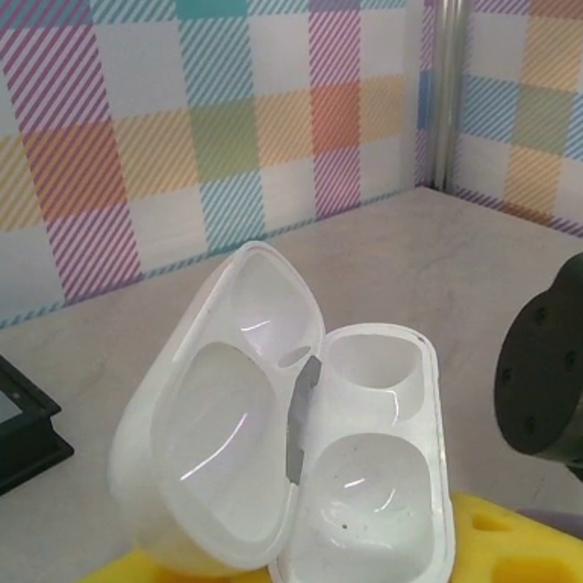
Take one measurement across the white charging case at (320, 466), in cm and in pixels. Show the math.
True size ~ 3.9 cm
Edge pixels: (151, 367), (453, 544)
Size in pixels = sqrt((453 - 151)**2 + (544 - 367)**2) = 350 px
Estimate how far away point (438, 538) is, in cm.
6.7
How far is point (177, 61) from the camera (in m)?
0.63
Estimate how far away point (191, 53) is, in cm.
63.5
